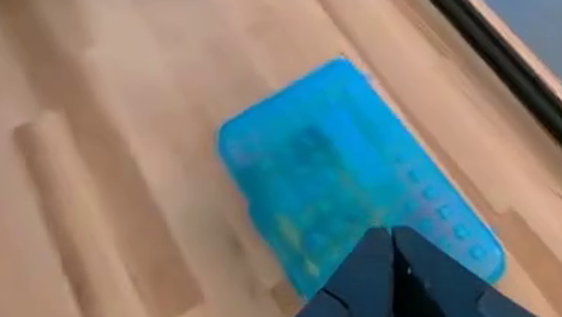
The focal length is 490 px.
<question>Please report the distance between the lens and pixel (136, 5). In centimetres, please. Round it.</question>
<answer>Close to 52 cm.</answer>
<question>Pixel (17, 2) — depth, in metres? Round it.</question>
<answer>0.54 m from the camera.</answer>
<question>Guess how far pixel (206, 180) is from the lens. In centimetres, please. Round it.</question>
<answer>Maybe 43 cm.</answer>
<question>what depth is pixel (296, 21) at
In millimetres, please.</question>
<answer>490 mm.</answer>
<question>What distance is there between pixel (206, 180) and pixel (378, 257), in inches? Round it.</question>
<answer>Roughly 14 in in a straight line.</answer>
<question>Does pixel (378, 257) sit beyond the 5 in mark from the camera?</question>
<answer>No</answer>
